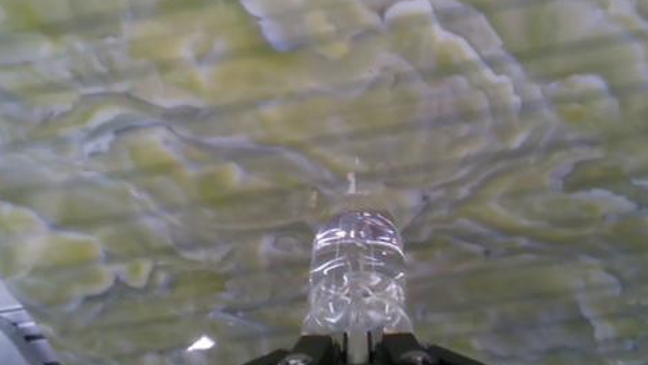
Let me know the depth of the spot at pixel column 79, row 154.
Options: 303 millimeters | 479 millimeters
479 millimeters
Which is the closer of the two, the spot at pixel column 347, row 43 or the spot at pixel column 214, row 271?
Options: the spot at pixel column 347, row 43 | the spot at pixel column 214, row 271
the spot at pixel column 347, row 43
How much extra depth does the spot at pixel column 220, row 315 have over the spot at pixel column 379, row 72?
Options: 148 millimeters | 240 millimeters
148 millimeters
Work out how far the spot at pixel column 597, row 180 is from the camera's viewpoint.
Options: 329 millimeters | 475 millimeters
475 millimeters
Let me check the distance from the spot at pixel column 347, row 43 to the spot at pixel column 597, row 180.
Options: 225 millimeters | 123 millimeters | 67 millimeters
225 millimeters
